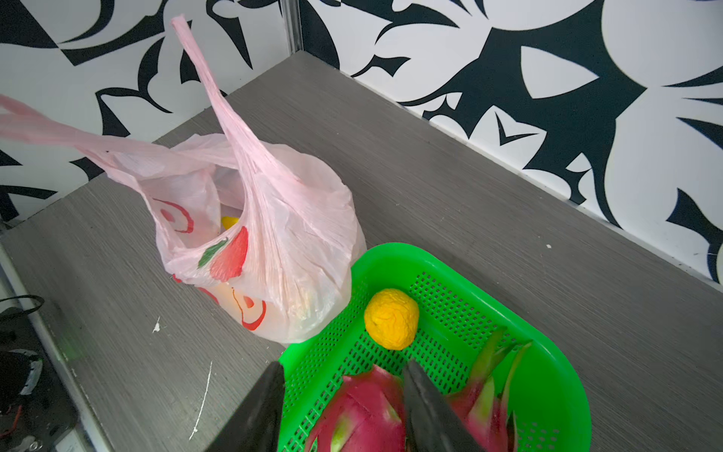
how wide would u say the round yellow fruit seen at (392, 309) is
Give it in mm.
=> about 65 mm
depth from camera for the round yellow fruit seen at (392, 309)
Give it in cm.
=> about 30.8 cm
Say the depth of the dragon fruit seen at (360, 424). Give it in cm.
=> about 23.9 cm
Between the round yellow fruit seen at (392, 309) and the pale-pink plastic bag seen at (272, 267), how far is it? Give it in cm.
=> about 15.6 cm
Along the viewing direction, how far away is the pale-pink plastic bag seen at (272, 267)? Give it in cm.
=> about 23.6 cm
